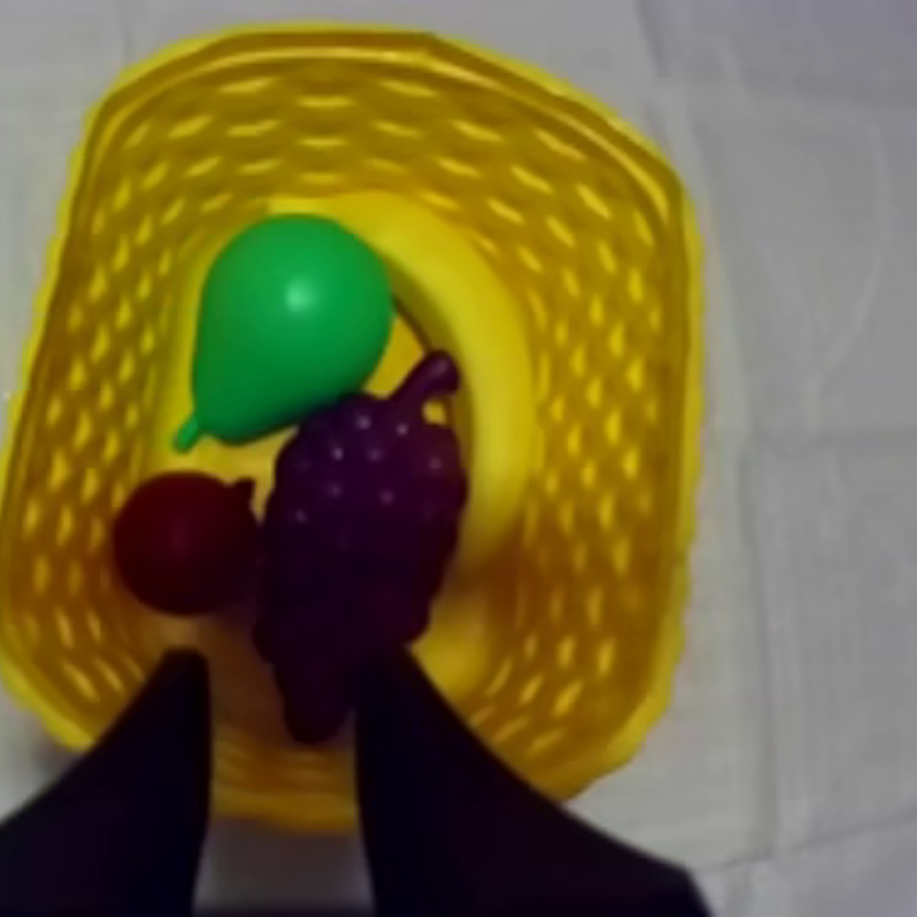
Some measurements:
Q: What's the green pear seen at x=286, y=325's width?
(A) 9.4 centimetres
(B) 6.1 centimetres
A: B
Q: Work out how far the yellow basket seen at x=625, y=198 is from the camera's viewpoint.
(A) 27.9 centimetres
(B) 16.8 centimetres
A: A
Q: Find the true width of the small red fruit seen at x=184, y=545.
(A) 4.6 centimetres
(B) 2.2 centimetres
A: A
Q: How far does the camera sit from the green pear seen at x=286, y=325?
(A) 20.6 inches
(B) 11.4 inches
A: B
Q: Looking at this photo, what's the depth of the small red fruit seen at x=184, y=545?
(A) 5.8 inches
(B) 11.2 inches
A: B
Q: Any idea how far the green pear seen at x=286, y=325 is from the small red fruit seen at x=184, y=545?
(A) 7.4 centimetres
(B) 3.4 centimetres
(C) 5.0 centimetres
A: A
